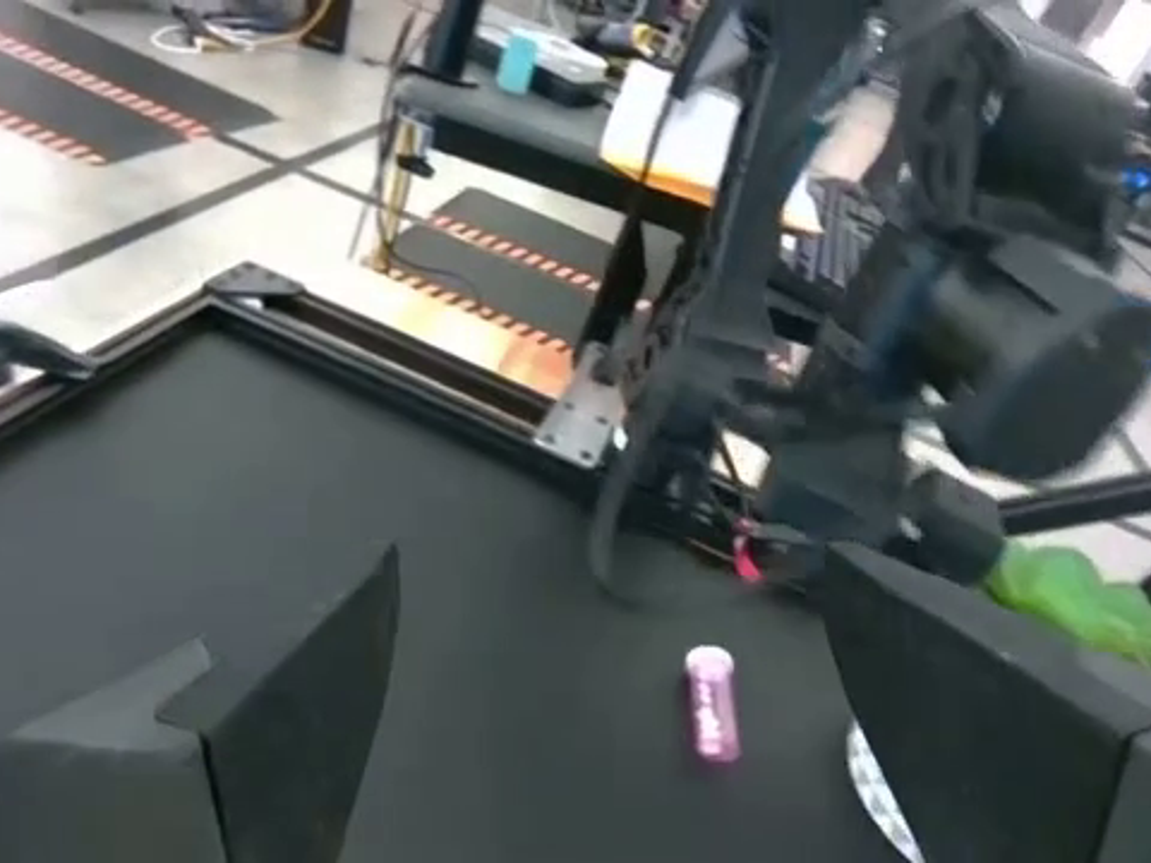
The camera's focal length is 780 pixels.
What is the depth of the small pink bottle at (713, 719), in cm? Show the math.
True size ~ 6.8 cm
Endpoints: (707, 645), (717, 760)
Apparent size = sqrt((717 - 707)**2 + (760 - 645)**2) = 115 px
Depth = focal length * true size / apparent size = 780 * 6.8 / 115 = 46.1 cm
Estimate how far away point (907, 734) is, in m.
0.085
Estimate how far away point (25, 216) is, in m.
2.173
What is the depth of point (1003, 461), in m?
0.285
